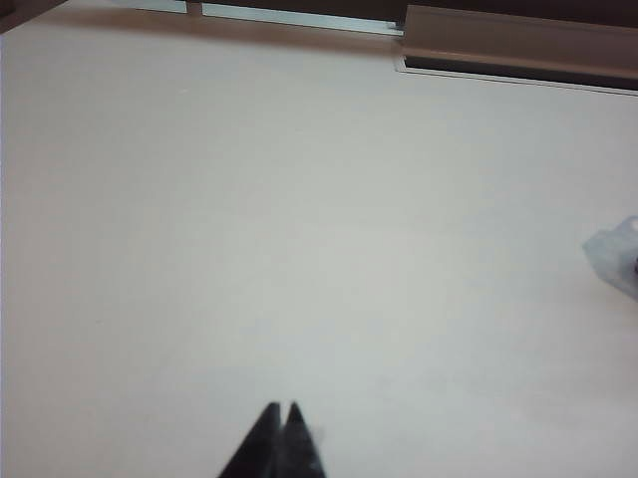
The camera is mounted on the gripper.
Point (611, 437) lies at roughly 0.223 m from the camera.
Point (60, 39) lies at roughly 0.587 m from the camera.
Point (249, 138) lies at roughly 0.427 m from the camera.
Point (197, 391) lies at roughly 0.227 m from the camera.
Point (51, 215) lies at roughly 0.321 m from the camera.
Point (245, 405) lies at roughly 0.223 m from the camera.
